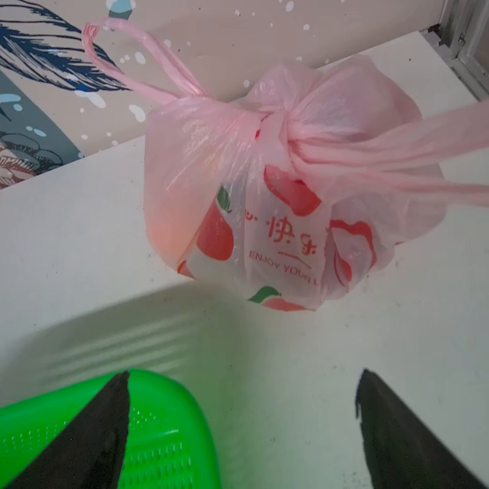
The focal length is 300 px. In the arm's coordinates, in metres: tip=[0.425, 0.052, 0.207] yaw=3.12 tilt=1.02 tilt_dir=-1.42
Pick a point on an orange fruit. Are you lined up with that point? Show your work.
Orange fruit: pixel (170, 234)
Where the gripper would land if lowered straight down: (304, 398)
Offset right in the picture ≈ -0.102 m
Offset up in the picture ≈ 0.122 m
Picture right, in the arm's axes = (cos(yaw), sin(yaw)) = (cos(3.12), sin(3.12)) = (-1.000, 0.022)
Picture up, in the arm's axes = (-sin(yaw), cos(yaw)) = (-0.022, -1.000)
Move = offset right × picture right + offset up × picture up = -0.102 × (-1.000, 0.022) + 0.122 × (-0.022, -1.000) = (0.099, -0.124) m
New position = tip + move = (0.425, 0.052) + (0.099, -0.124) = (0.524, -0.072) m
Distance to move = √(0.099² + (-0.124)²) = 0.159 m
Lined up (within 0.02 m)? 0.159 ≥ 0.02, so no
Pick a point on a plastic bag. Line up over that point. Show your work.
Plastic bag: pixel (281, 193)
Where the gripper would land if lowered straight down: (304, 398)
Offset right in the picture ≈ 0.010 m (measured in the arm's xy plane; from this camera angle, the point appears left of the landing spot)
Offset up in the picture ≈ 0.105 m
Picture right, in the arm's axes = (cos(yaw), sin(yaw)) = (cos(3.12), sin(3.12)) = (-1.000, 0.022)
Picture up, in the arm's axes = (-sin(yaw), cos(yaw)) = (-0.022, -1.000)
Move = offset right × picture right + offset up × picture up = 0.010 × (-1.000, 0.022) + 0.105 × (-0.022, -1.000) = (-0.012, -0.105) m
New position = tip + move = (0.425, 0.052) + (-0.012, -0.105) = (0.413, -0.053) m
Distance to move = √((-0.012)² + (-0.105)²) = 0.106 m
Lined up before the move (within 0.02 m)? 0.106 ≥ 0.02, so no
